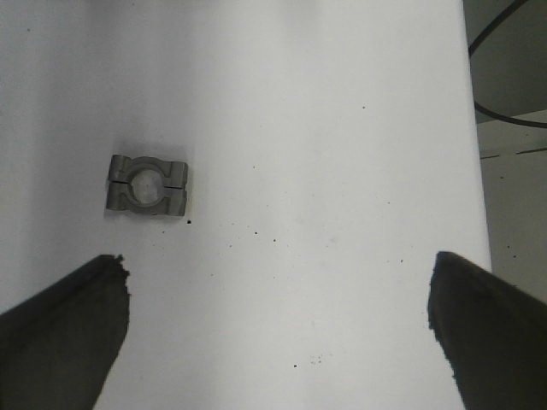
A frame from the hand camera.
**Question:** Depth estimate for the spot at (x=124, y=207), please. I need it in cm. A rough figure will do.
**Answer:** ~29 centimeters

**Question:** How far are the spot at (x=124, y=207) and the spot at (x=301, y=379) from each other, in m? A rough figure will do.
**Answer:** ~0.17 meters

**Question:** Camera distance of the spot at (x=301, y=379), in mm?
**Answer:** ~281 millimeters

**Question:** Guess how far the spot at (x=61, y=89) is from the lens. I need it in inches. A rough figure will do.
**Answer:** ~12 inches

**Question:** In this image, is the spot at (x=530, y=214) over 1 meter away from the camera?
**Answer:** Nope

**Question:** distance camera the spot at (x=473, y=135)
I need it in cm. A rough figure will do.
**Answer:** ~31 centimeters

